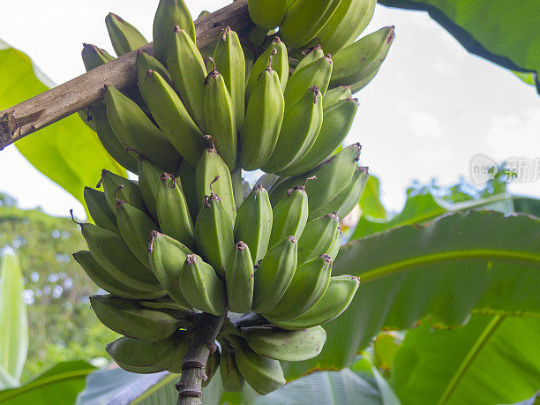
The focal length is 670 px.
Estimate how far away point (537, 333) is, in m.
1.511
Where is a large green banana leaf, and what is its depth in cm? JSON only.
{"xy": [462, 274], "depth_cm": 137.0}
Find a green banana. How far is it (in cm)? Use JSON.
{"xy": [221, 117], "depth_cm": 79.8}
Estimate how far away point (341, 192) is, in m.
0.884
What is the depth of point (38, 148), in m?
1.315
